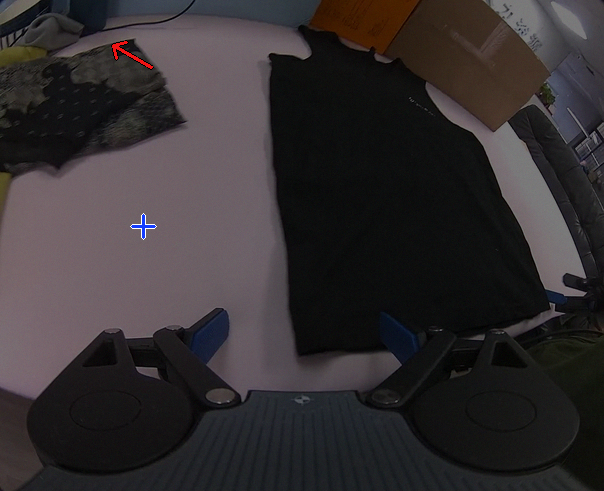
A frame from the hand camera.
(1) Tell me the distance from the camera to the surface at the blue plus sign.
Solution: ~6.7 inches
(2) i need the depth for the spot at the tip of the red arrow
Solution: ~9.0 inches
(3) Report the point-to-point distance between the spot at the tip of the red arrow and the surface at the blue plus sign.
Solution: ~11.5 inches
